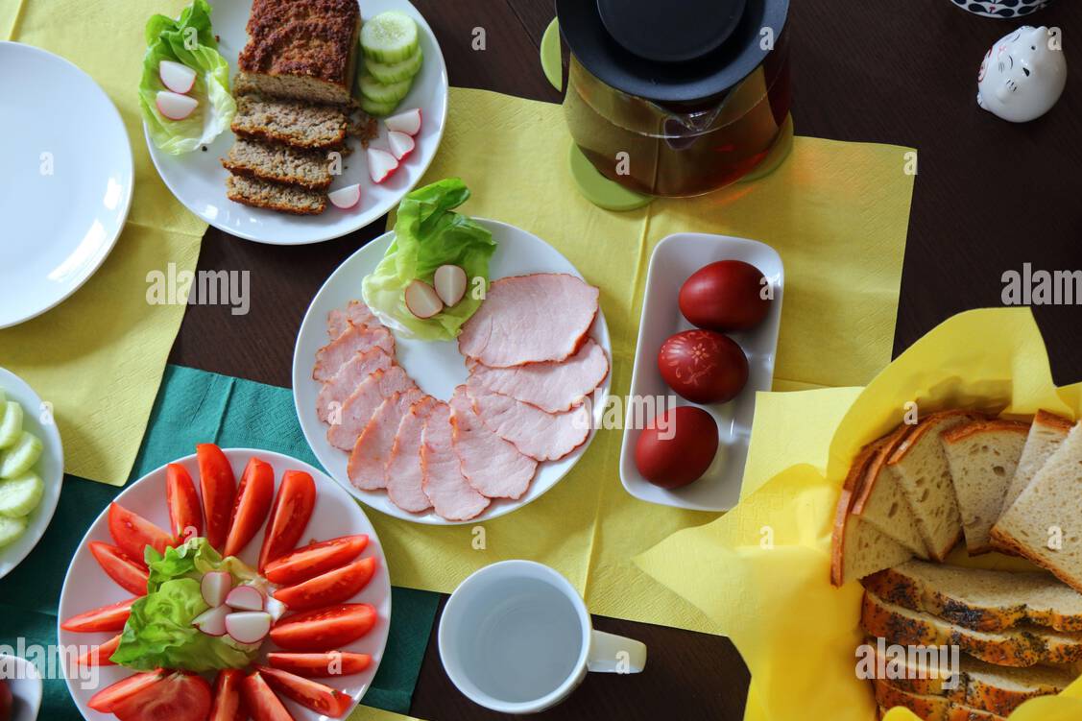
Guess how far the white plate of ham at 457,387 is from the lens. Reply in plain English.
The distance between the lens and the white plate of ham at 457,387 is 931 millimetres.
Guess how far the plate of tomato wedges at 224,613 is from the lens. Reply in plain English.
The distance between the lens and the plate of tomato wedges at 224,613 is 881 millimetres.
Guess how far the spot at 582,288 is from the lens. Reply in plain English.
The distance between the lens and the spot at 582,288 is 915 millimetres.
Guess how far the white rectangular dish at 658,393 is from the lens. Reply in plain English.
The distance between the lens and the white rectangular dish at 658,393 is 908 millimetres.
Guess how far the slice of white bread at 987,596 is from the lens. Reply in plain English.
The distance between the lens and the slice of white bread at 987,596 is 820 millimetres.
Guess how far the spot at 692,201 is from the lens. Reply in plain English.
The distance between the lens and the spot at 692,201 is 938 millimetres.
